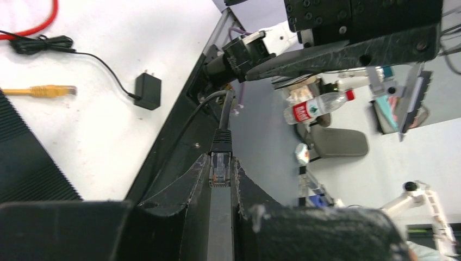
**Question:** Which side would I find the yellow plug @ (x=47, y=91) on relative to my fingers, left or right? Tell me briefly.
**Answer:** Left, that's it.

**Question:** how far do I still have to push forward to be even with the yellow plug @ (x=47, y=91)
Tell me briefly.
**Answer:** Something like 12.3 centimetres.

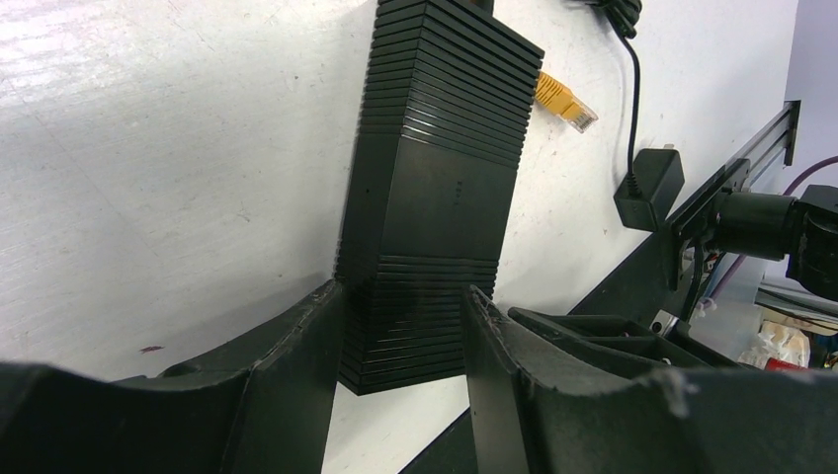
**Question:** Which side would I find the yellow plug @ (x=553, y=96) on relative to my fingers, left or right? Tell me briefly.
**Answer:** Right, that's it.

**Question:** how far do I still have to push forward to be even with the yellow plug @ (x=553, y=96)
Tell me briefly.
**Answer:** Something like 10.8 centimetres.

